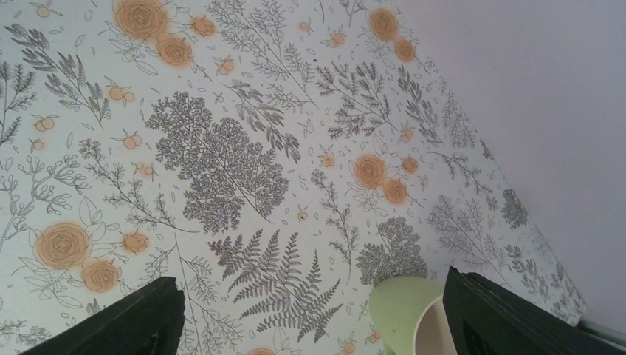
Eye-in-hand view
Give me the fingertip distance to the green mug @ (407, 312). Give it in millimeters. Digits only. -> 217
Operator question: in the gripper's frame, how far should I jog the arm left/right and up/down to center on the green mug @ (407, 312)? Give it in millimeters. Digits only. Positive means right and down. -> 77, 153
